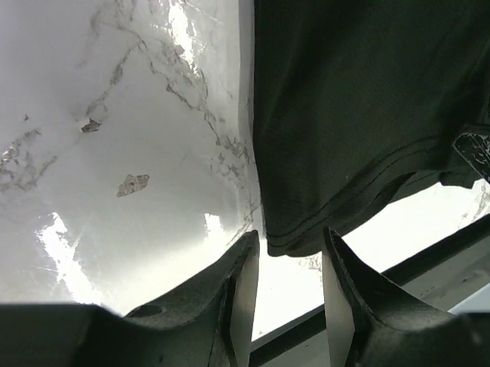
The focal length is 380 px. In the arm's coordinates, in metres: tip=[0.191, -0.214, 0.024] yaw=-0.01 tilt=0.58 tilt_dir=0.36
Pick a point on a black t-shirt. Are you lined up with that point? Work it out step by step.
Black t-shirt: at (363, 103)
Where the gripper would land: (270, 217)
Offset right in the picture: about 0.044 m
Offset up in the picture: about 0.040 m
Picture right, in the arm's axes = (cos(yaw), sin(yaw)) = (cos(-0.01), sin(-0.01)) = (1.000, -0.010)
Picture up, in the arm's axes = (-sin(yaw), cos(yaw)) = (0.010, 1.000)
Move = offset right * picture right + offset up * picture up = 0.044 * (1.000, -0.010) + 0.040 * (0.010, 1.000) = (0.044, 0.040) m
Target = tip + move = (0.191, -0.214) + (0.044, 0.040) = (0.235, -0.174) m
Distance to move = sqrt(0.044^2 + 0.040^2) = 0.059 m
Lined up (within 0.02 m)? 0.059 >= 0.02, so no
